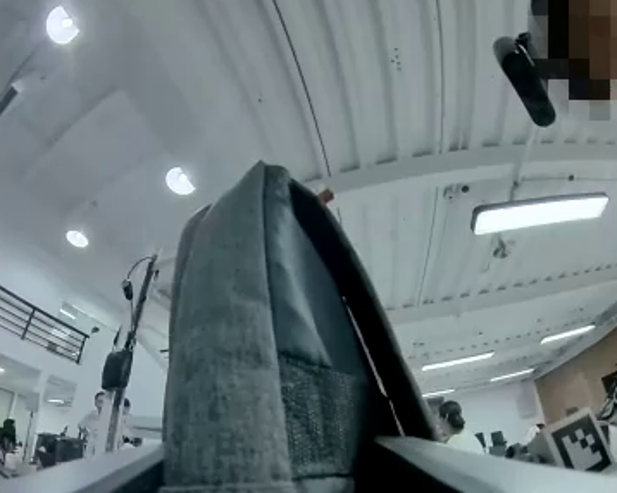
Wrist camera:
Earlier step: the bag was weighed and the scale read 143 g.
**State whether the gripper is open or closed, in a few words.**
Open, around the bag

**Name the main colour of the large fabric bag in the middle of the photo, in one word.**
Grey

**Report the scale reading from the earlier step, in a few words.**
143 g

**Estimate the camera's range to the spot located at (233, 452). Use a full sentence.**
The camera depth at the spot located at (233, 452) is 6 cm.

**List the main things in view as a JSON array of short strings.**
["backpack", "ceiling lights", "railing", "pole with cables", "people", "black and white square marker"]

